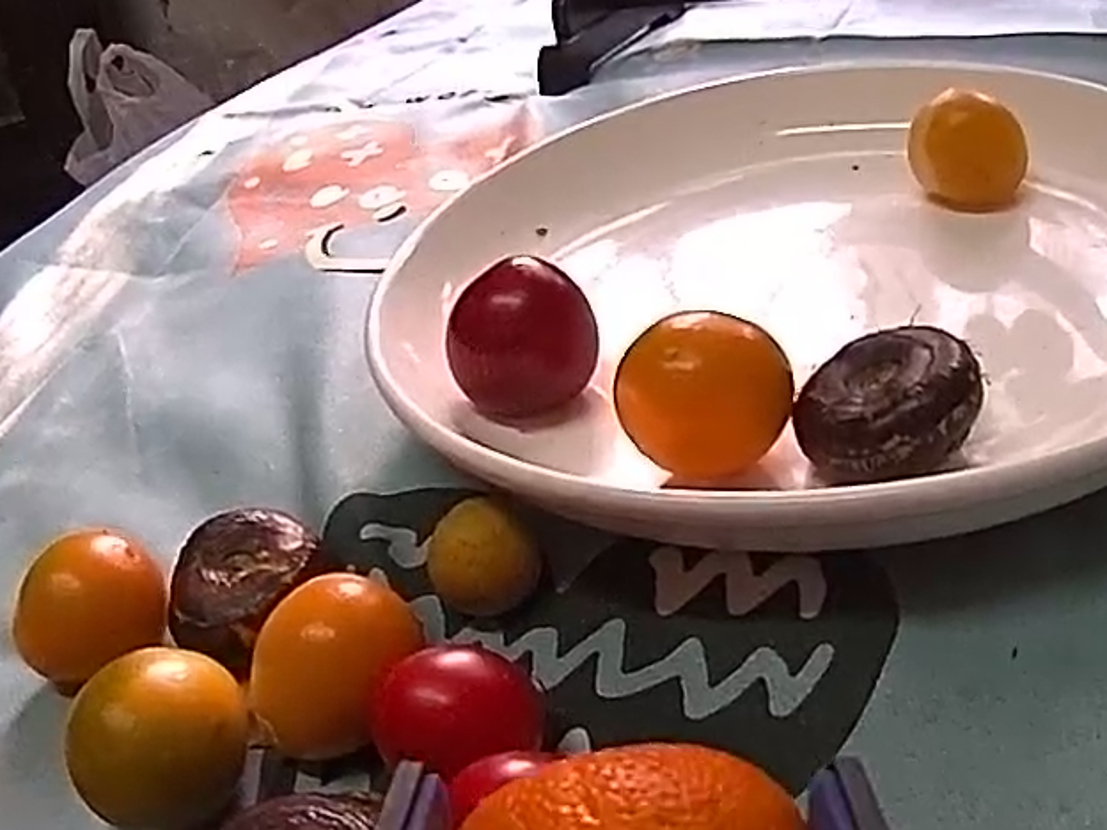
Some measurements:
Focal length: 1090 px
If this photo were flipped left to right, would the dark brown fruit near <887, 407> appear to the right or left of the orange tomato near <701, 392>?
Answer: left
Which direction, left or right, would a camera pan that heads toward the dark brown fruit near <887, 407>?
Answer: right
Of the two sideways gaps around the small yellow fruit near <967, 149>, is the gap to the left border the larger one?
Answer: yes
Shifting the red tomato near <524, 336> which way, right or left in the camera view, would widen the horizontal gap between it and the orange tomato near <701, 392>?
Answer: left
